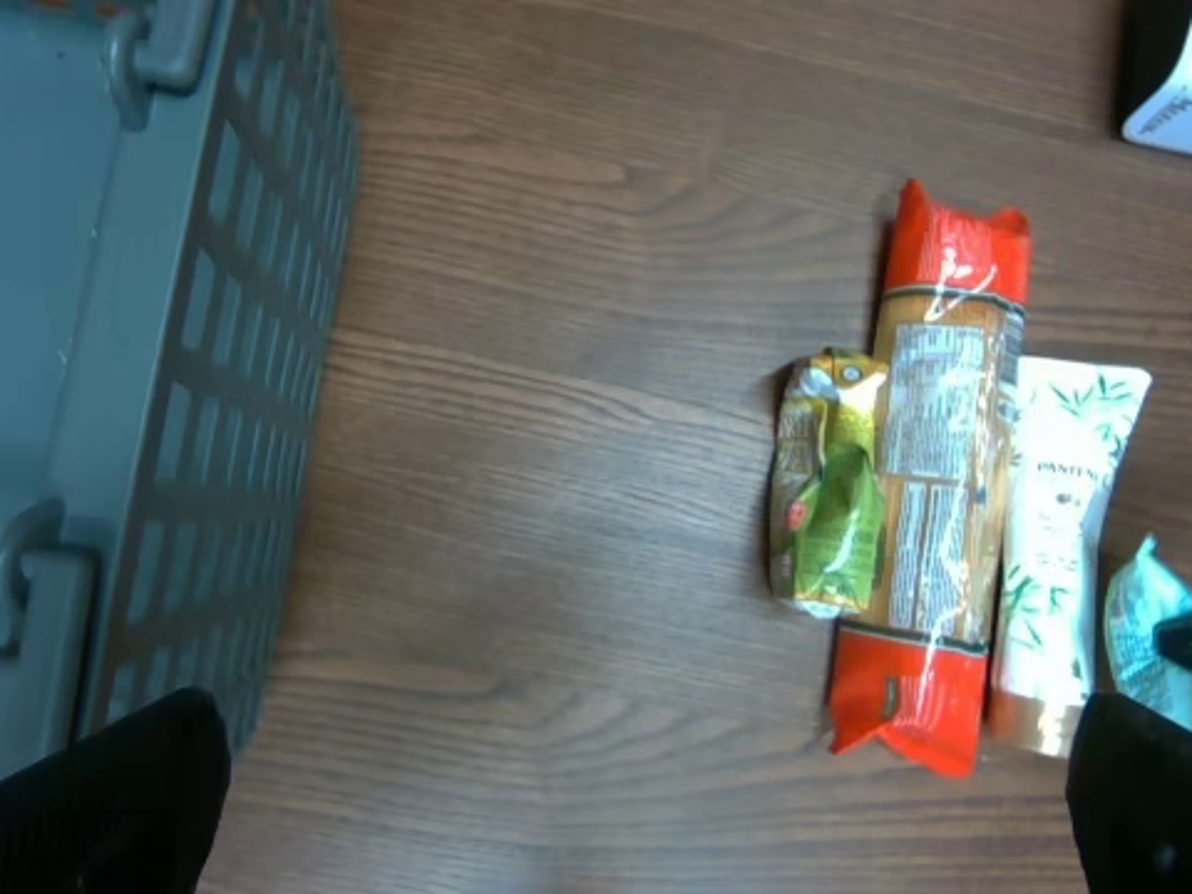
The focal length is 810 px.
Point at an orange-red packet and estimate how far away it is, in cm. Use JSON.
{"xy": [907, 696], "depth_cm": 39.8}
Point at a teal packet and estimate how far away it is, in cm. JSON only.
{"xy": [1148, 594], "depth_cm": 41.1}
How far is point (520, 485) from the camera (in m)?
0.431
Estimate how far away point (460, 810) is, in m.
0.414
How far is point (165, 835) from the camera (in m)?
0.086
